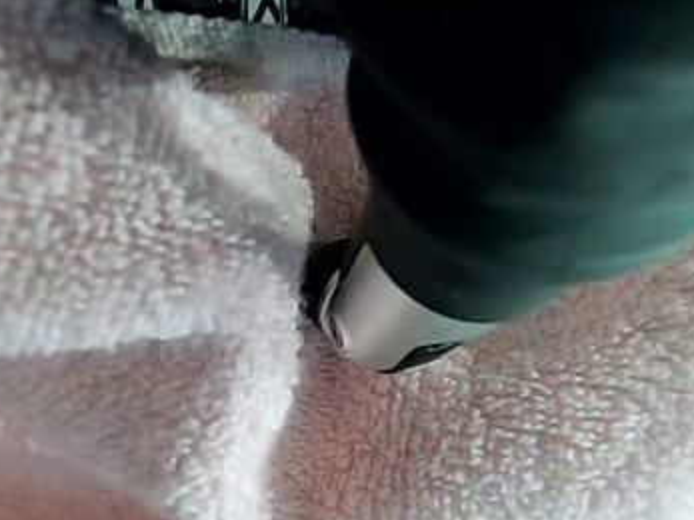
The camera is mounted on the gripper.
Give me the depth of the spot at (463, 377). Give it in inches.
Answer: Maybe 3.4 in.
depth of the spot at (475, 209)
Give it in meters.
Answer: The depth is 0.071 m.
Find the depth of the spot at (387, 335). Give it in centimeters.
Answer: The spot at (387, 335) sits about 7.9 cm away.
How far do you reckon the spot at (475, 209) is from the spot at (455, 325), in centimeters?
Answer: About 1.6 cm, straight-line.
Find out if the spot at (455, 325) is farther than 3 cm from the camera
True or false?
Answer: true
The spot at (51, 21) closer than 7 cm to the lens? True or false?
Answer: false
